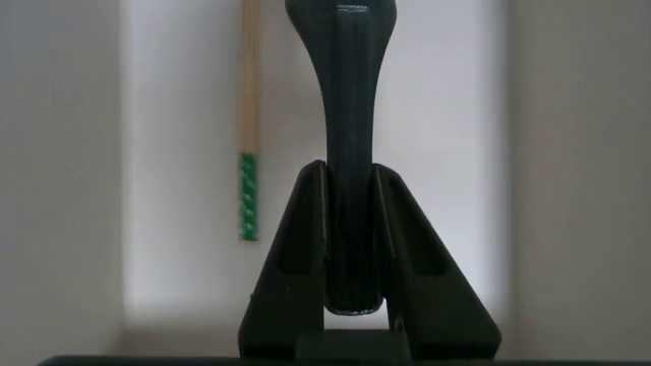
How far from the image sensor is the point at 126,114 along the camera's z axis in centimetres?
27.8

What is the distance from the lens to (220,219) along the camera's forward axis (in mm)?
285

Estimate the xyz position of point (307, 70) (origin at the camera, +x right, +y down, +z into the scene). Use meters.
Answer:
(-0.014, -0.094, 0.283)

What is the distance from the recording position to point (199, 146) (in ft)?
0.93

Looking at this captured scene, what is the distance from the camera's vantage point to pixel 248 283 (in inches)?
11.30

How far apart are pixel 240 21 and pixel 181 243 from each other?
192mm

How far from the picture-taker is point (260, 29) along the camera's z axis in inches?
10.71

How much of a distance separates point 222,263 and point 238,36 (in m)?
0.19

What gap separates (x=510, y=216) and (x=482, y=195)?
31 millimetres

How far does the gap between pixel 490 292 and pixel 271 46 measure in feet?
0.94

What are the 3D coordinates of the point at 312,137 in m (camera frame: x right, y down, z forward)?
(-0.010, -0.038, 0.286)

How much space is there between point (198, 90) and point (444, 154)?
0.21 metres

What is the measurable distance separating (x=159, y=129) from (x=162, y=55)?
61 mm

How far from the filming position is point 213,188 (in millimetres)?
284

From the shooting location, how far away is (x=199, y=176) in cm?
28.4

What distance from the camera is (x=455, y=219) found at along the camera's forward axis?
0.28 m

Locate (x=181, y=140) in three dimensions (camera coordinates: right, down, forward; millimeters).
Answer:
(-121, -35, 282)

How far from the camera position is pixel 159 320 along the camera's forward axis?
0.29 m
